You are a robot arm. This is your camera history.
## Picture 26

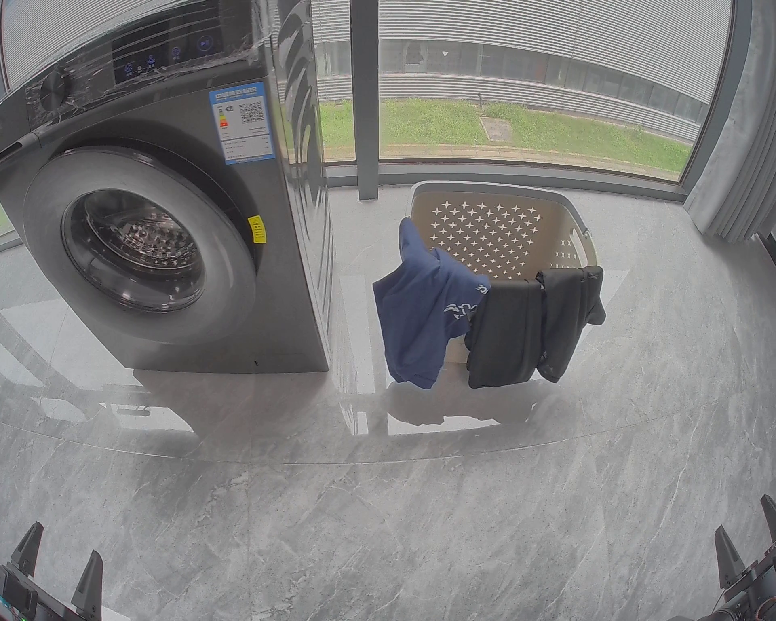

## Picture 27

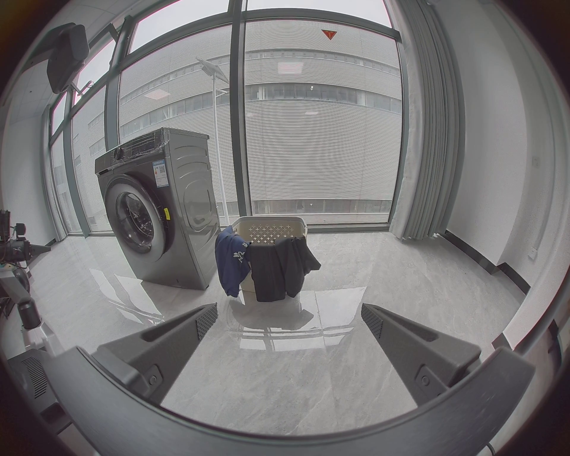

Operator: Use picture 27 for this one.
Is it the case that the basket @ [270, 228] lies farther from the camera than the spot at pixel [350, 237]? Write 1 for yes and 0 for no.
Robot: 0
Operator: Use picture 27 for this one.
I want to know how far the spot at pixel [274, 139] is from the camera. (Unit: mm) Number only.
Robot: 1164
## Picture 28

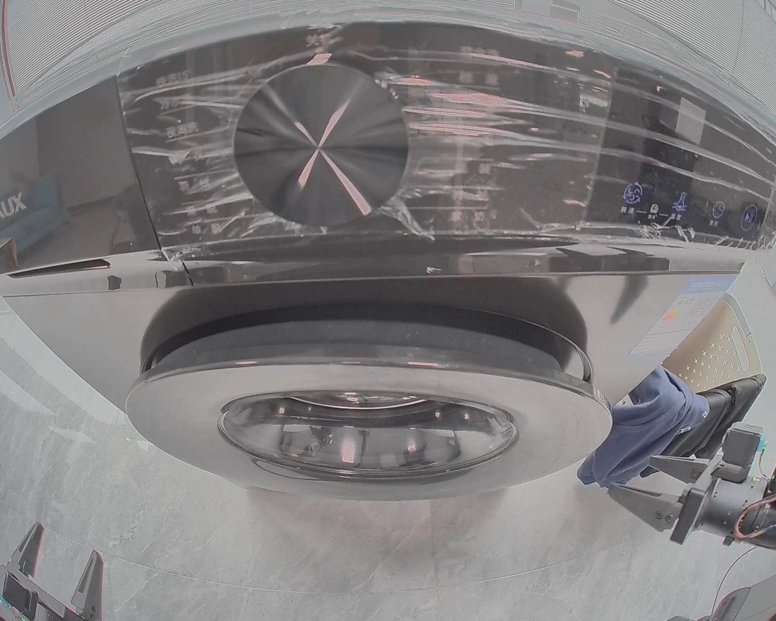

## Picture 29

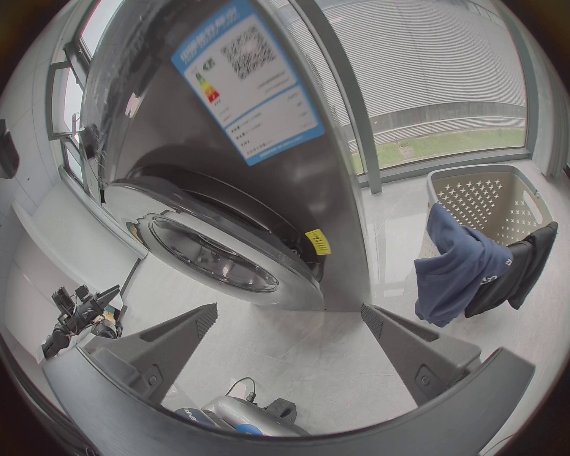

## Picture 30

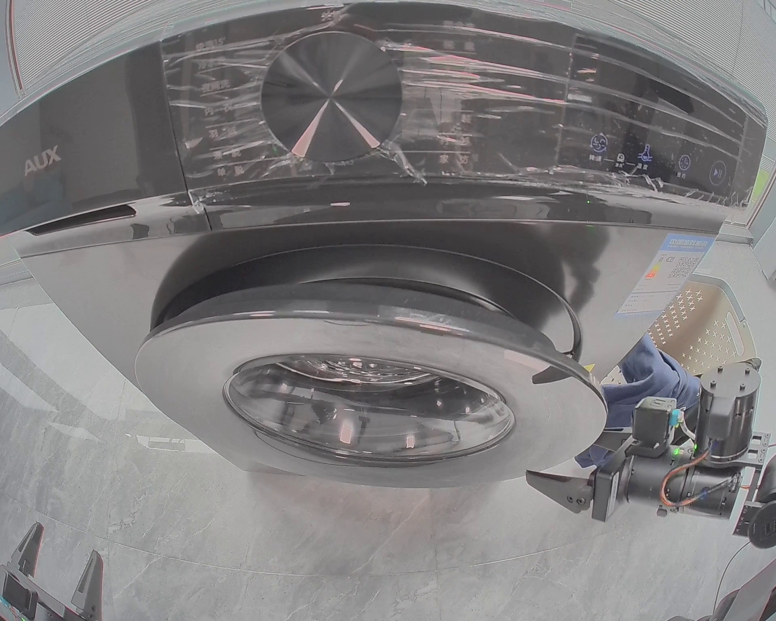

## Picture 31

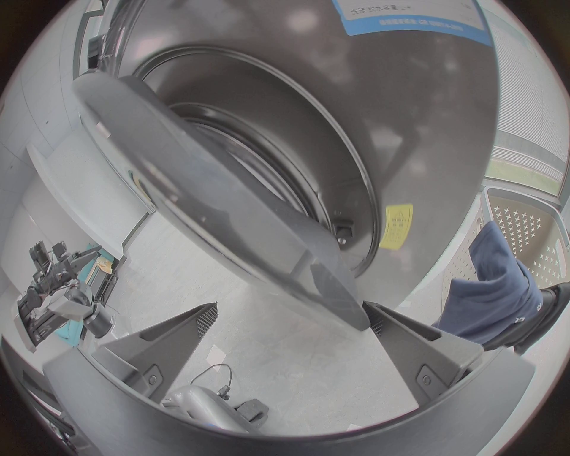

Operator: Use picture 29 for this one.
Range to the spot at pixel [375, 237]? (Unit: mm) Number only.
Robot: 658
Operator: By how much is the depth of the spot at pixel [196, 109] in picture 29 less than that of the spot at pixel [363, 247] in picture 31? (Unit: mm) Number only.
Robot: 61
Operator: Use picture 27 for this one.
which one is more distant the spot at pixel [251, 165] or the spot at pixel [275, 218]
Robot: spot at pixel [251, 165]
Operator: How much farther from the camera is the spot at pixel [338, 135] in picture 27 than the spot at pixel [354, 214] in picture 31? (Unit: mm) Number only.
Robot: 1031
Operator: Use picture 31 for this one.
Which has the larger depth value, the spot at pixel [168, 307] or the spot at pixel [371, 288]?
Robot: spot at pixel [168, 307]
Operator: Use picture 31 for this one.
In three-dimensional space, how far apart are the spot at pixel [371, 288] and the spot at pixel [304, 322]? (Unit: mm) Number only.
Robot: 387
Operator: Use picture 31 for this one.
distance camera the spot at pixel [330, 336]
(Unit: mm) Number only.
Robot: 445
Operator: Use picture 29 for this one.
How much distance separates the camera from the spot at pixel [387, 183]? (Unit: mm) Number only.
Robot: 821
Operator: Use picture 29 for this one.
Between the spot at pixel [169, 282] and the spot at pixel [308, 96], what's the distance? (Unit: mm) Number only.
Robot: 1884
